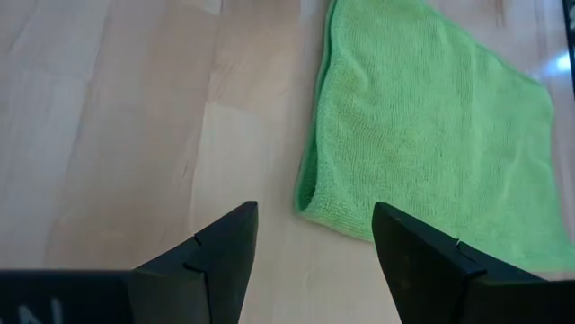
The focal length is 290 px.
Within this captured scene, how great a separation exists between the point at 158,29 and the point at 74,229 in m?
0.097

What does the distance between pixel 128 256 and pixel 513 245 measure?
0.303m

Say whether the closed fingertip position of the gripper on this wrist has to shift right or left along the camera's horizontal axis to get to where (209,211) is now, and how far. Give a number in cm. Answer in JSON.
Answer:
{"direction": "left", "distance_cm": 4.8}

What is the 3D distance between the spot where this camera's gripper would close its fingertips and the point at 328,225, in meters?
0.058

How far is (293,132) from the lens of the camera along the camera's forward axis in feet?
0.548

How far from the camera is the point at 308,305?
6.06 inches

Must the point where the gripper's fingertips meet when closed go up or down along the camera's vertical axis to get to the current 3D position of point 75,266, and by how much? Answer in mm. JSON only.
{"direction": "down", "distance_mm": 20}

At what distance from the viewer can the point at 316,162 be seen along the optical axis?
0.169m

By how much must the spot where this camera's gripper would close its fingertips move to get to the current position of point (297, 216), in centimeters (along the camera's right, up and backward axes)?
(-0.6, -0.9, -5.0)

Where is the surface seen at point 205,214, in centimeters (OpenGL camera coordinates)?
(-4.0, -2.3, -13.6)

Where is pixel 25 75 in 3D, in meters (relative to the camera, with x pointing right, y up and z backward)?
(-0.103, 0.035, -0.112)

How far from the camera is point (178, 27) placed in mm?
145

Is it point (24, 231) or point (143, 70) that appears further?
point (143, 70)

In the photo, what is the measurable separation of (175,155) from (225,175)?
25mm

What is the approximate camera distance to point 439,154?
0.228m

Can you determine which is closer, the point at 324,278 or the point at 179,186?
the point at 179,186

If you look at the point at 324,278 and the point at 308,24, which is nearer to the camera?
the point at 324,278

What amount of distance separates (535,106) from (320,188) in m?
0.315

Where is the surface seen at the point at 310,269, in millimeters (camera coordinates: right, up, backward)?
(11, -57, -158)

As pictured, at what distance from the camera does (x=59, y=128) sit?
0.377ft

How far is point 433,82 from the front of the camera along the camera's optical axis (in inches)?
9.38

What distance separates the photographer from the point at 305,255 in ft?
0.518

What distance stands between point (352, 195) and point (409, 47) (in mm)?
135

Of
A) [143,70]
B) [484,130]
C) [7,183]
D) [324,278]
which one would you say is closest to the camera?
[7,183]

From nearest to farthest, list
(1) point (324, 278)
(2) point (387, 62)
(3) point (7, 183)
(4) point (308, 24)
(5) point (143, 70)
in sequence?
(3) point (7, 183), (5) point (143, 70), (1) point (324, 278), (4) point (308, 24), (2) point (387, 62)

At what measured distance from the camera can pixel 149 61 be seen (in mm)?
135

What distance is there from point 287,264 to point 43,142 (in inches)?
4.69
